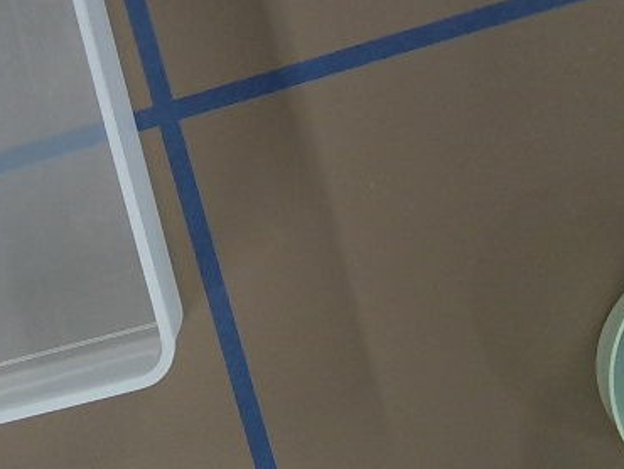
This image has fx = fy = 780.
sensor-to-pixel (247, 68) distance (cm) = 38
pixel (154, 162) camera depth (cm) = 38
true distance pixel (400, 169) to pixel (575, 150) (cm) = 8
